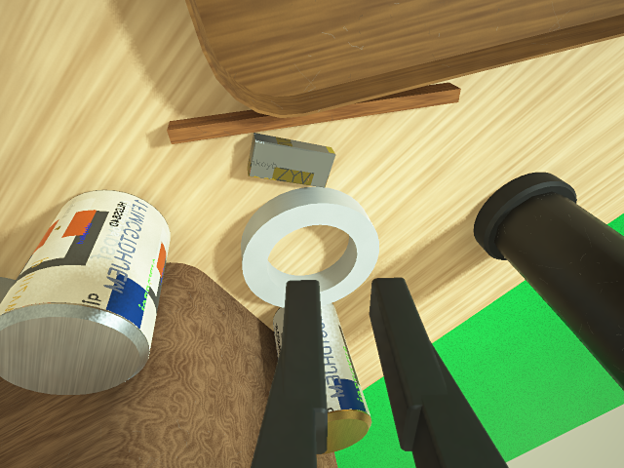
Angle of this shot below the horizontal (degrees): 50 deg
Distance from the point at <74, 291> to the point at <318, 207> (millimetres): 155mm
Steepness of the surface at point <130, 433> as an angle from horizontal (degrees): 90 deg
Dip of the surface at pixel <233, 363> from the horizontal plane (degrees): 90 deg
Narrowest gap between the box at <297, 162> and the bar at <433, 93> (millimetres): 6mm
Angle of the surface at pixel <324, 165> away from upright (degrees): 90 deg
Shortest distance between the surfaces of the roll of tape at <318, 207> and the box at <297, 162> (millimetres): 7mm
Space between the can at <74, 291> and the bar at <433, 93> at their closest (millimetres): 53mm
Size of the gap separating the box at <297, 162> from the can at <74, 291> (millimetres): 72mm
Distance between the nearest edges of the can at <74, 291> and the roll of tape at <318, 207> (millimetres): 54mm
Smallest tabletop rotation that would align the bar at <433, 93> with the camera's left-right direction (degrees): 4 deg
